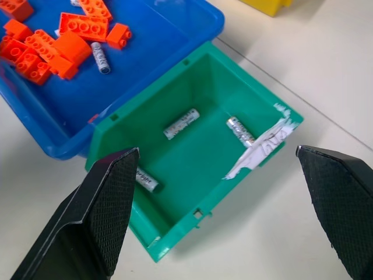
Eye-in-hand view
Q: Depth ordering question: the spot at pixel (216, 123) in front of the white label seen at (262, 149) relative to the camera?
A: no
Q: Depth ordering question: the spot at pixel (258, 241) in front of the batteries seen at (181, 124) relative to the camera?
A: yes
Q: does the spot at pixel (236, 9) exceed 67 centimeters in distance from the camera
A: no
